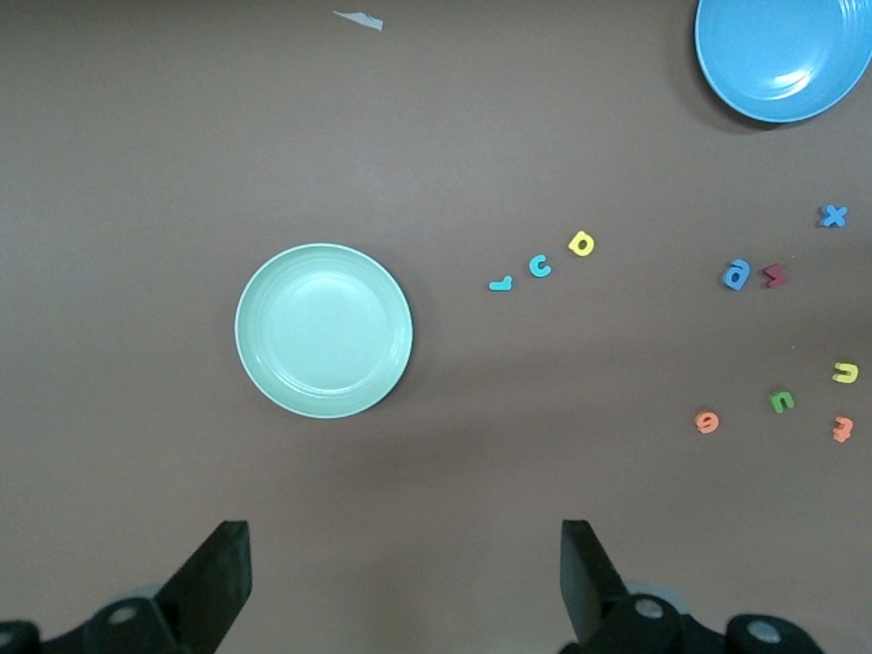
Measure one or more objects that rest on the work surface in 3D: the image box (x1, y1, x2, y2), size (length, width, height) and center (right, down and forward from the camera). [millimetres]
1. mint green plate: [236, 244, 413, 418], [194, 194, 19], [-127, 7, 606] mm

